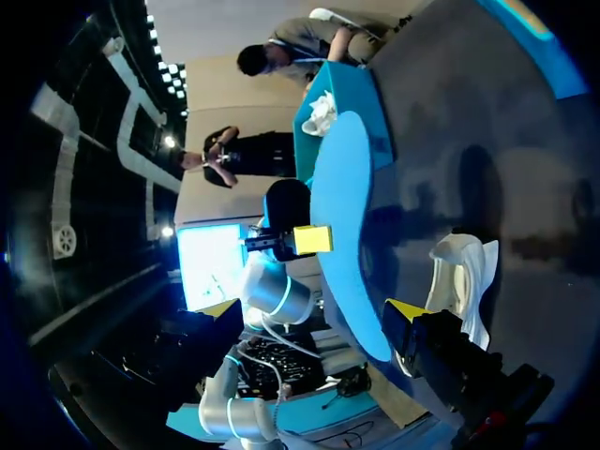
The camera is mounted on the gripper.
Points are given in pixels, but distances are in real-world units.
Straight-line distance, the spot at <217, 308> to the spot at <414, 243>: 0.41 metres.
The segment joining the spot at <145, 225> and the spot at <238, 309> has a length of 5.14 metres.
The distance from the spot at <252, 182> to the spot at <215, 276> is 1.02 metres.
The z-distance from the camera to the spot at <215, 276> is 1.67 metres.
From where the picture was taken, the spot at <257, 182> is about 1.96 metres away.
